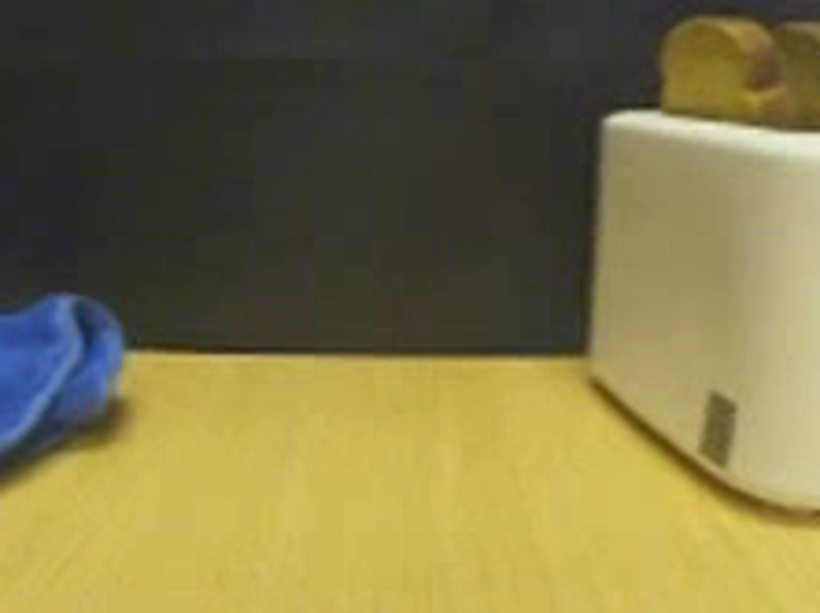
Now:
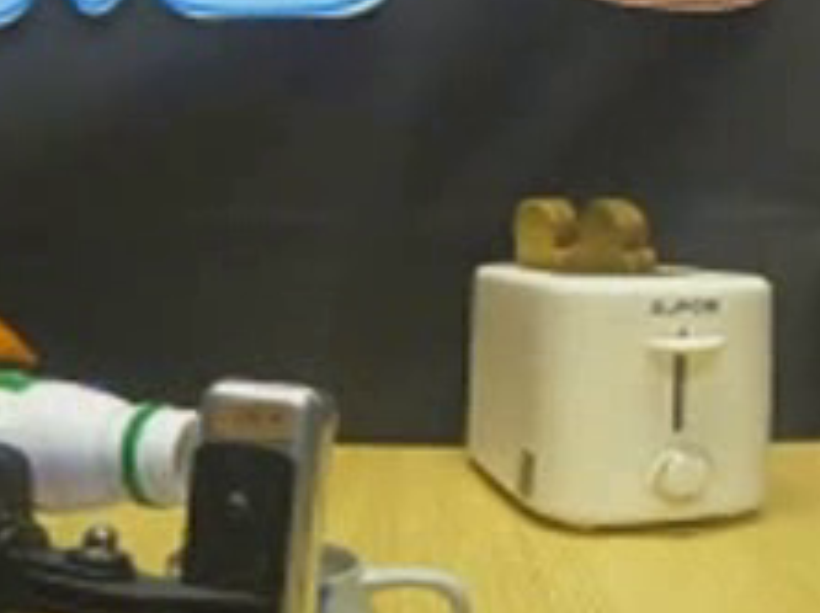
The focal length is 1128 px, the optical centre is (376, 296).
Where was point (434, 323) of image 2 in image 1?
[531, 192]
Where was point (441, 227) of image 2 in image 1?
[536, 60]
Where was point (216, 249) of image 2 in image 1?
[226, 93]
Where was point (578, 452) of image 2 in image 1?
[810, 401]
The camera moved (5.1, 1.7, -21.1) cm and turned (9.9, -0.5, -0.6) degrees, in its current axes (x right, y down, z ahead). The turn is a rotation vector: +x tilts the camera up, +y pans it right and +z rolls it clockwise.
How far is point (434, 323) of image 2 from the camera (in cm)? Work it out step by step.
Match in image 1: (531, 192)
Lens distortion: too large to triangulate
Depth ~ 78.1 cm
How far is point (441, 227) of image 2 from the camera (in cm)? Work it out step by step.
Match in image 1: (536, 60)
Lens distortion: too large to triangulate
Depth ~ 77.5 cm
